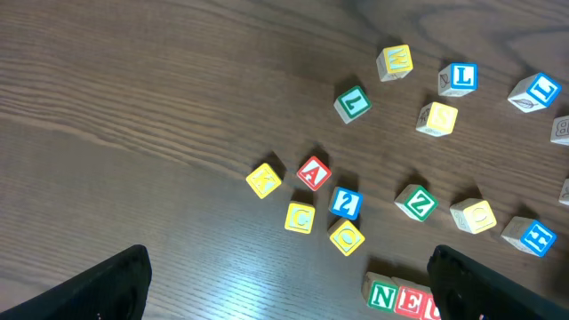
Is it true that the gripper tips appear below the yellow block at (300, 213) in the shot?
Yes
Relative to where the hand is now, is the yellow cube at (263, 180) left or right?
Left
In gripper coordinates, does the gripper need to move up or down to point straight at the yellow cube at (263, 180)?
Down
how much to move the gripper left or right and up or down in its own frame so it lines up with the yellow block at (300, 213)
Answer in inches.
Right: 0.6 inches / down: 4.9 inches
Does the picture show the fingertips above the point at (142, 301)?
Yes
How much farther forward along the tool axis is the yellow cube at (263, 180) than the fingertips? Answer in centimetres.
Approx. 21.2 centimetres
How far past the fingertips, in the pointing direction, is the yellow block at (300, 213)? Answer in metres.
Approx. 0.194 metres
